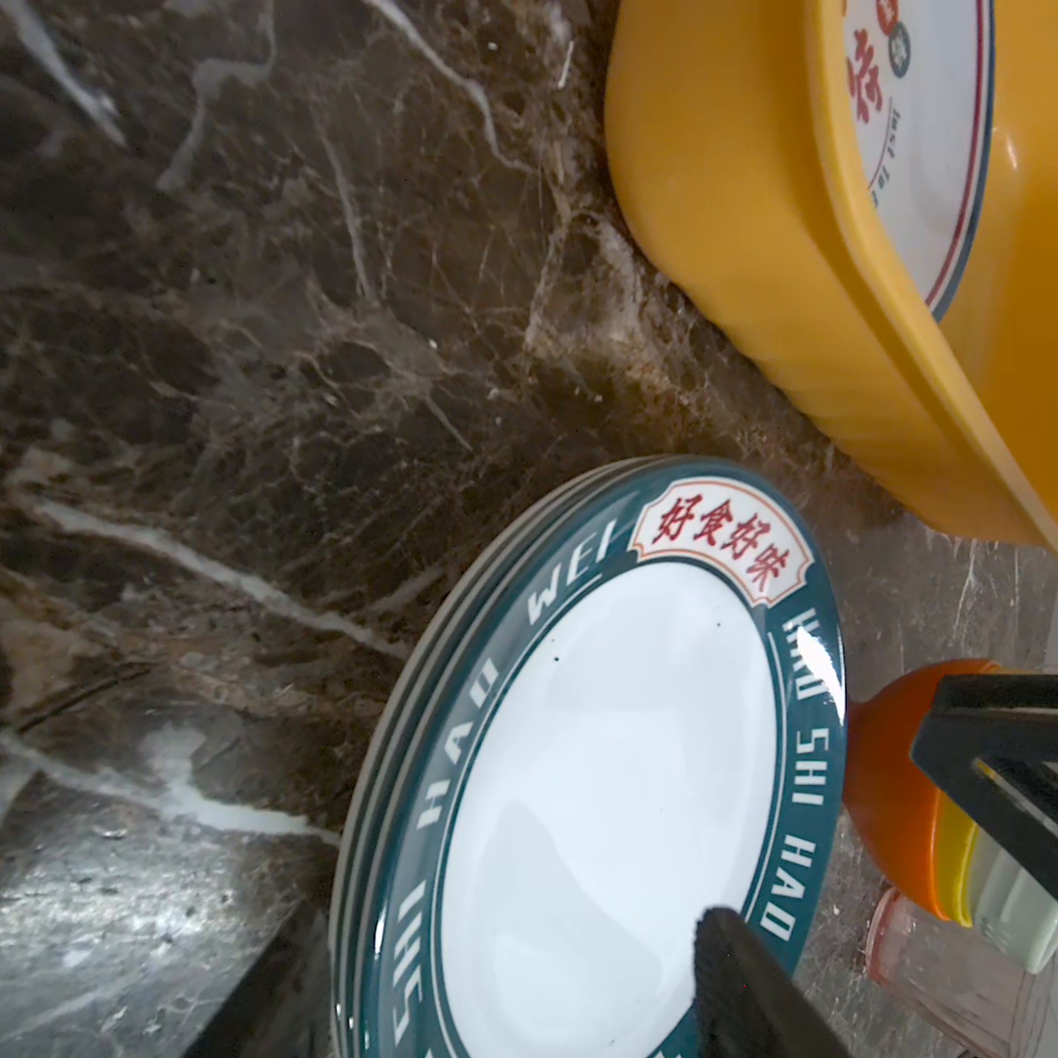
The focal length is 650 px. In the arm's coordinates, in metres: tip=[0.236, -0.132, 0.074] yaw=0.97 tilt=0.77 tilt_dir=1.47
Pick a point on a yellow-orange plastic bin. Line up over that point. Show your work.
Yellow-orange plastic bin: at (971, 407)
Where the gripper would land: (383, 856)
Offset right in the picture ≈ 0.171 m
Offset up in the picture ≈ 0.085 m
Picture right, in the arm's axes = (cos(yaw), sin(yaw)) = (cos(0.97), sin(0.97)) = (0.565, 0.825)
Picture up, in the arm's axes = (-sin(yaw), cos(yaw)) = (-0.825, 0.565)
Move = offset right * picture right + offset up * picture up = 0.171 * (0.565, 0.825) + 0.085 * (-0.825, 0.565) = (0.026, 0.189) m
Goal = tip + move = (0.236, -0.132) + (0.026, 0.189) = (0.262, 0.057) m
Distance to move = sqrt(0.026^2 + 0.189^2) = 0.191 m
Lined up already (within 0.02 m)? 0.191 >= 0.02, so no
